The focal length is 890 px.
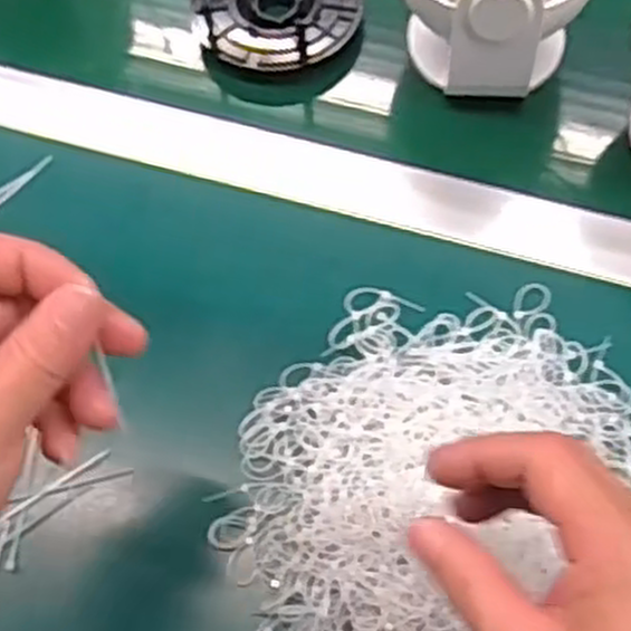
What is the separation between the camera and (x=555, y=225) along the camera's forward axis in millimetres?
584

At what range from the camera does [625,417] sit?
43.7 cm

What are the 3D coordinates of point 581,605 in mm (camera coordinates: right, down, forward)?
(83, 90, 264)

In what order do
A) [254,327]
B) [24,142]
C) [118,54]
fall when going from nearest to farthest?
[254,327], [24,142], [118,54]

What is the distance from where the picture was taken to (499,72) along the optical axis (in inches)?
20.11

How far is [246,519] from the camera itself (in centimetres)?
43.0

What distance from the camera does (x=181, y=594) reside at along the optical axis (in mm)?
429

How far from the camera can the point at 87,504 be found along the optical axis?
17.56 inches

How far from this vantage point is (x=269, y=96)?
58.4 cm

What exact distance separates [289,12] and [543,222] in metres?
0.202

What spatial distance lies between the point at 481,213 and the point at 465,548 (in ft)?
1.144

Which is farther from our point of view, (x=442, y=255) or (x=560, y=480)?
(x=442, y=255)

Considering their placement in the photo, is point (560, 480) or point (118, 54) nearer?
point (560, 480)

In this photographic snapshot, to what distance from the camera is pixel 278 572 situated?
16.23 inches

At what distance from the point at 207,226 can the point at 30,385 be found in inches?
9.24

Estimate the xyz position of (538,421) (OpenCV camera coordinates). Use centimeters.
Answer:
(10.8, 5.2, 42.1)

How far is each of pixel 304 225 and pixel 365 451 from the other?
0.155 metres

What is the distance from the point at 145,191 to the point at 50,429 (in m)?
0.230

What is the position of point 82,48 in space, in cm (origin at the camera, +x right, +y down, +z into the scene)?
(-16.1, -18.1, 67.1)

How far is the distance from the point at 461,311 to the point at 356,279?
0.061 metres

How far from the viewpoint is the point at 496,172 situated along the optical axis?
2.050 feet

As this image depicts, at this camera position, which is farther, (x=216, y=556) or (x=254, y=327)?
(x=254, y=327)

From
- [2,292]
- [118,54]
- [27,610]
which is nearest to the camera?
[2,292]
